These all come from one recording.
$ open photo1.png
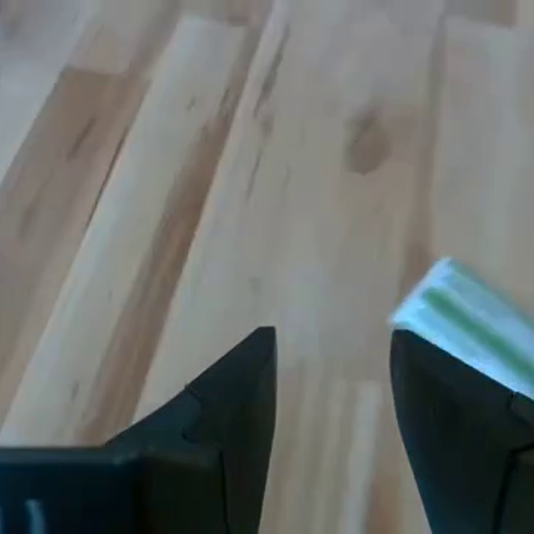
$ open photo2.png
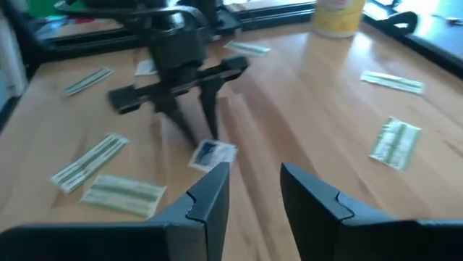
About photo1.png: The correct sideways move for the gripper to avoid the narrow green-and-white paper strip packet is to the left.
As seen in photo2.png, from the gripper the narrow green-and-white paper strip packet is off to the left.
